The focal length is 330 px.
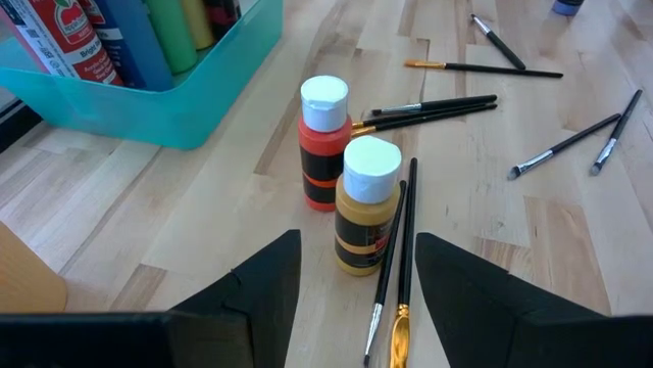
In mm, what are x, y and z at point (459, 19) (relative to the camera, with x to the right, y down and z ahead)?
(173, -221, 434)

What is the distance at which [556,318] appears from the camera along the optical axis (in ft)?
0.180

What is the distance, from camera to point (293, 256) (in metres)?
0.089

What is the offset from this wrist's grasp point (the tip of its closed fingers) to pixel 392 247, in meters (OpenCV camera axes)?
(0.035, 0.024, 0.126)

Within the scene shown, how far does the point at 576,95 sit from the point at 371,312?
12.36 inches

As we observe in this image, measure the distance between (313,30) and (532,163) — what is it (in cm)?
30.2

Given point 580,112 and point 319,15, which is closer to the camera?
point 580,112

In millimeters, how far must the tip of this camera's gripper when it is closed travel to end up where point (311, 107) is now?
102

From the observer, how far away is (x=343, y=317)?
0.208 meters

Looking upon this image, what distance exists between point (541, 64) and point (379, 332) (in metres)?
0.356

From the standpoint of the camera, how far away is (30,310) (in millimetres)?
193

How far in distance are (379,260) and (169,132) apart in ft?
0.667

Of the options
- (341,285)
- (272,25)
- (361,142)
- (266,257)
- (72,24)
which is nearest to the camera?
(266,257)

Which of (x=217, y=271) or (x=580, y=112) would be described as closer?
(x=217, y=271)

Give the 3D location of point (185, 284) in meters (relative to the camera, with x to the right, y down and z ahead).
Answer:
(-0.098, 0.066, 0.223)

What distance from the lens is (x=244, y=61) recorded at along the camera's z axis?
33.6 cm

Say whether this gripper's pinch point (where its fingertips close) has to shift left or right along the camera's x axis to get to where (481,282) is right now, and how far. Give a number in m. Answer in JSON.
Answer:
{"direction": "right", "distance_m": 0.022}

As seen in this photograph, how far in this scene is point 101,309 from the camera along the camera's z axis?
0.216 m

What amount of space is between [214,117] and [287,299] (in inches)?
10.16

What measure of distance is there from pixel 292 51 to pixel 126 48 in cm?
17.2

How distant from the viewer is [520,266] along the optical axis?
0.223 m

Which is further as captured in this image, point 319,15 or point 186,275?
point 319,15

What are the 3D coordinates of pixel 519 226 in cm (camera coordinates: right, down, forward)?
(13.8, 2.9, 23.8)

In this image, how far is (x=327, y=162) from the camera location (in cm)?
21.6

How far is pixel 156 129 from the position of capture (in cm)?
28.1

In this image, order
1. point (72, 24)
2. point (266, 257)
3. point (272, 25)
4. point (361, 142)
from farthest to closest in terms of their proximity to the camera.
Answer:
point (272, 25), point (72, 24), point (361, 142), point (266, 257)

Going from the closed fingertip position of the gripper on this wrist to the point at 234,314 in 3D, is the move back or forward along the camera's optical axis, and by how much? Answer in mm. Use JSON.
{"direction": "back", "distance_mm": 52}
